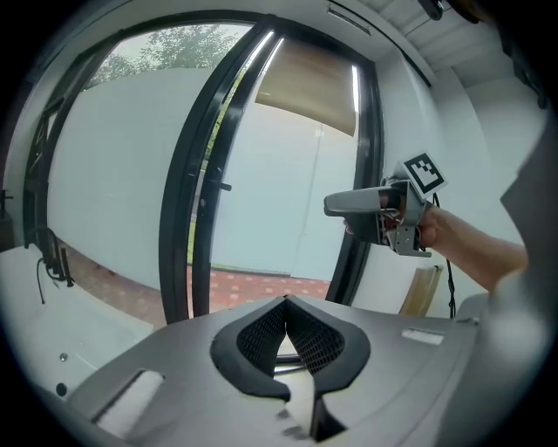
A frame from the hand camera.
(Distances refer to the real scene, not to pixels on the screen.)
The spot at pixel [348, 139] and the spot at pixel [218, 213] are 30.6 inches apart.
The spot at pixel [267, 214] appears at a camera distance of 22.5 inches.
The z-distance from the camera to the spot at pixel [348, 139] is 24.0 inches.
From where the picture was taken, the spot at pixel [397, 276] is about 18.0 inches away.
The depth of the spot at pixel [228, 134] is 19.1 inches.
